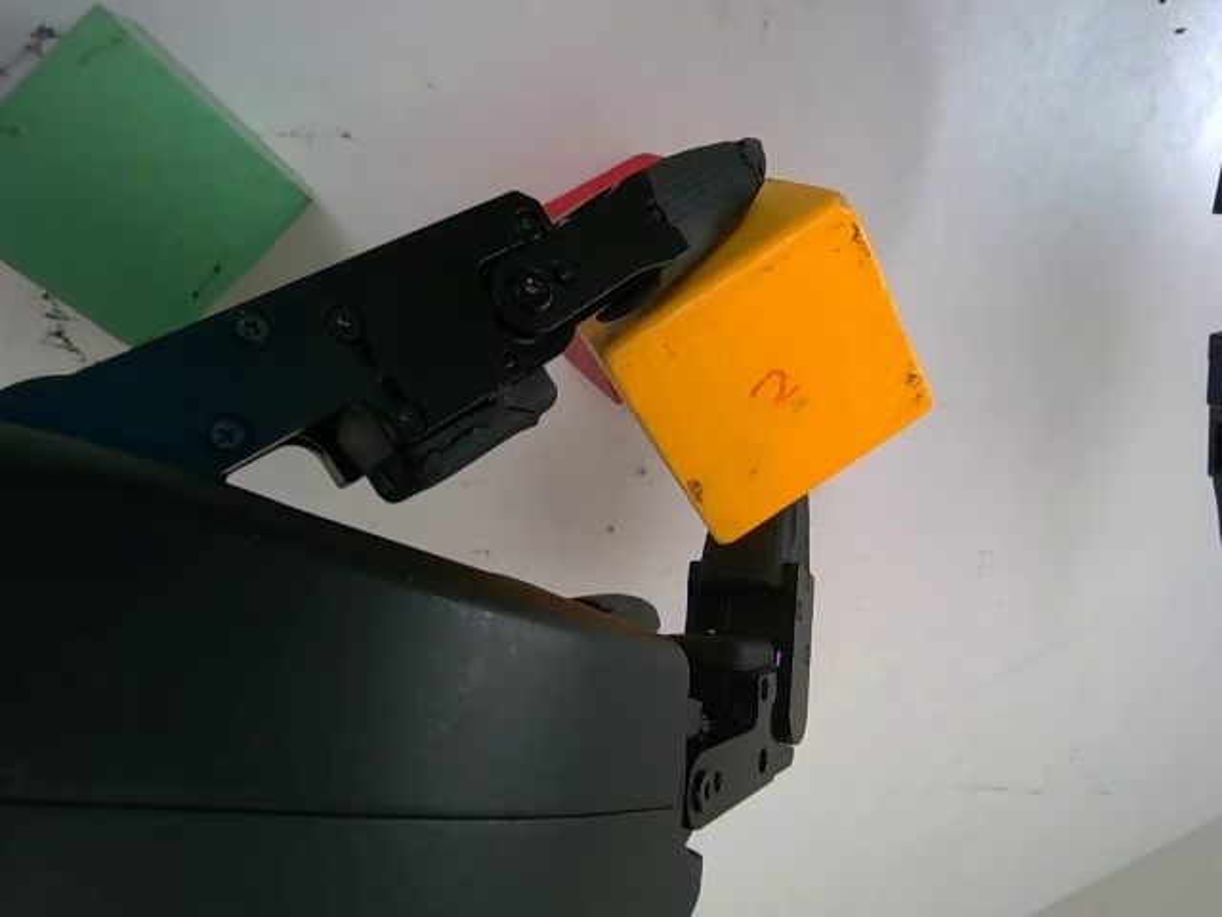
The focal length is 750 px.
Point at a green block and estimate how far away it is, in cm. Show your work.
Pixel: (125, 170)
Endpoints: (34, 282), (207, 96)
Apparent size = sqrt((207 - 34)**2 + (282 - 96)**2) = 254 px
Physical size ~ 4.8 cm
Distance = focal length * physical size / apparent size = 750 * 4.8 / 254 = 14.2 cm
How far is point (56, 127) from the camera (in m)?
0.133
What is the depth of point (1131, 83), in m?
0.291
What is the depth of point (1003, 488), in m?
0.369
